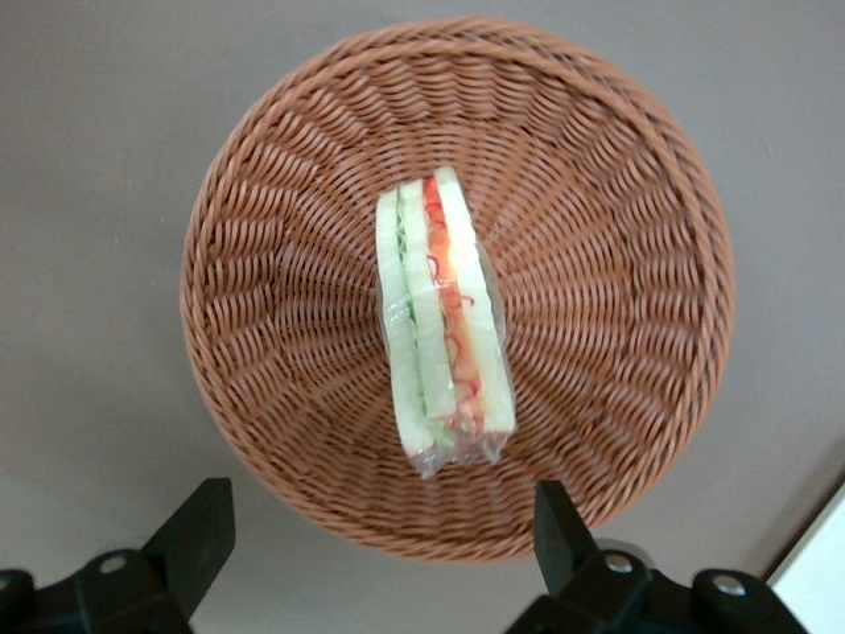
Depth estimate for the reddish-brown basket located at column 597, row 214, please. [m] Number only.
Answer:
0.296
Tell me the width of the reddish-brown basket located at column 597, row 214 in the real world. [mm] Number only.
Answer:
286
